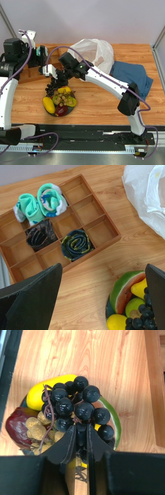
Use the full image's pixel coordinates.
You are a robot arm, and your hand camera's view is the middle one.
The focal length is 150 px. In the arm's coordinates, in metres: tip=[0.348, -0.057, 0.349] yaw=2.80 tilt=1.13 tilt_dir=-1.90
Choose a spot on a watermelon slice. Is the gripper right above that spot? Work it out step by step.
Watermelon slice: at (124, 288)
Where the gripper would land: (106, 282)
Gap right in the picture ≈ 0.050 m
Gap up in the picture ≈ -0.021 m
Picture right, in the arm's axes = (cos(yaw), sin(yaw)) = (cos(2.80), sin(2.80)) = (-0.942, 0.335)
Picture up, in the arm's axes = (-sin(yaw), cos(yaw)) = (-0.335, -0.942)
Move = gap right × picture right + gap up × picture up = 0.050 × (-0.942, 0.335) + (-0.021) × (-0.335, -0.942) = (-0.040, 0.037) m
Goal = tip + move = (0.348, -0.057) + (-0.040, 0.037) = (0.308, -0.020) m
Distance to move = √((-0.040)² + 0.037²) = 0.054 m
Lined up (within 0.02 m)? 0.054 ≥ 0.02, so no
